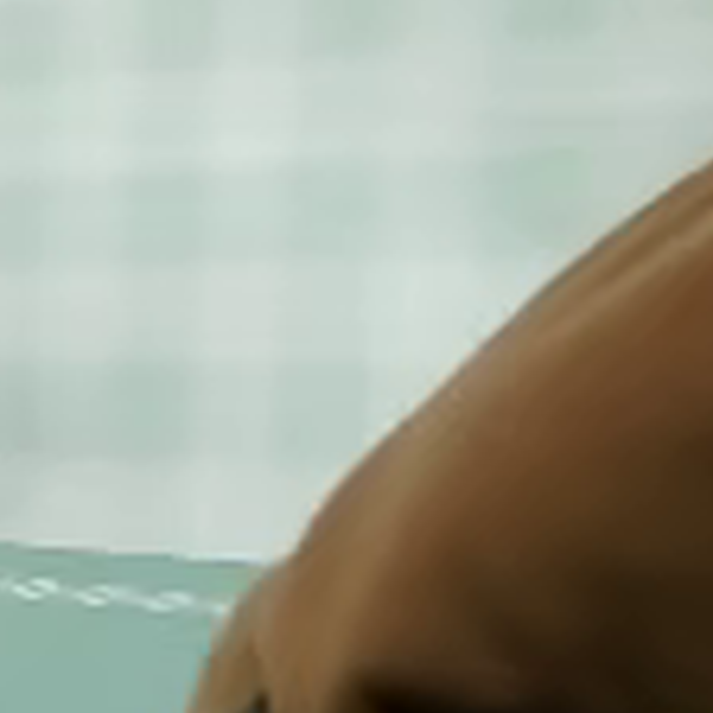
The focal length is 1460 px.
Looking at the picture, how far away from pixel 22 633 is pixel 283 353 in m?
0.181

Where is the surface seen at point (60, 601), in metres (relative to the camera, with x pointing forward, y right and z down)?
(0.622, -0.128, 0.106)

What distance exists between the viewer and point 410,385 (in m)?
0.550

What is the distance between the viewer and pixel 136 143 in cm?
60.7

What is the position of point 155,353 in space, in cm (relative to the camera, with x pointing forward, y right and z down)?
(60.0, -8.3, -0.1)

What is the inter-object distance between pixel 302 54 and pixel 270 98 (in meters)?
0.021

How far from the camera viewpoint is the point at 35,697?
0.629 m

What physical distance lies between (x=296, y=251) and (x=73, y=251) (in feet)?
0.355

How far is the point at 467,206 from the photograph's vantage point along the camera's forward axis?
0.540 metres

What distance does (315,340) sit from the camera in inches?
22.30

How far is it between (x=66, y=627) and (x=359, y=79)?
262 mm

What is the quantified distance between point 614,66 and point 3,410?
0.983 ft

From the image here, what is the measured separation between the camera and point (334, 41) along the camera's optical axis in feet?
1.874

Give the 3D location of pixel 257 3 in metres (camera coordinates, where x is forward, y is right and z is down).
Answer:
(0.587, -0.039, -0.140)

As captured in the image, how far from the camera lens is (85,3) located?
0.625m

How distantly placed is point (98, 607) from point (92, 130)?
0.663ft

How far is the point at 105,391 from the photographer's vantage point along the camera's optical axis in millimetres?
612

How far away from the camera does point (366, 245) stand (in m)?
0.557
